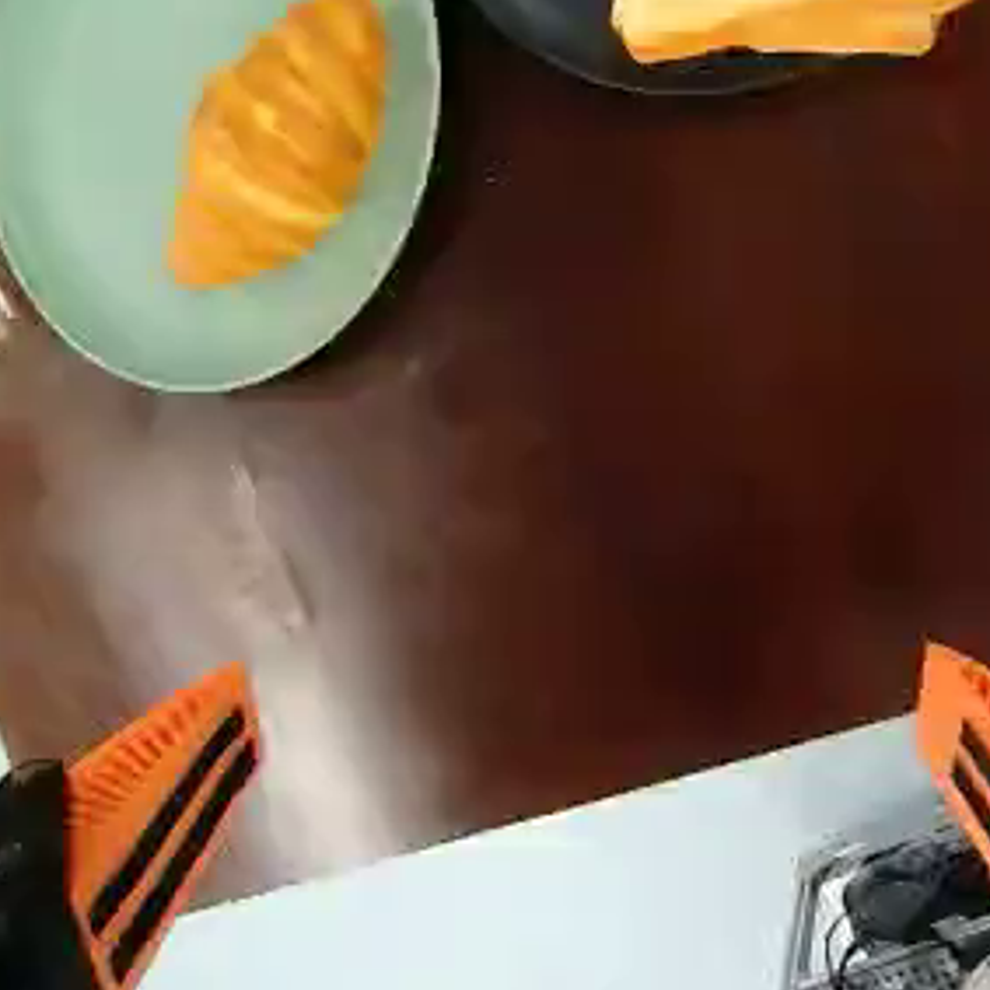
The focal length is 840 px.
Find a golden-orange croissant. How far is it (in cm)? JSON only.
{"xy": [281, 131], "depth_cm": 33.0}
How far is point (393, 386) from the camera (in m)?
0.373
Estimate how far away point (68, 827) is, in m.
0.124
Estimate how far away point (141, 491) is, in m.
0.426
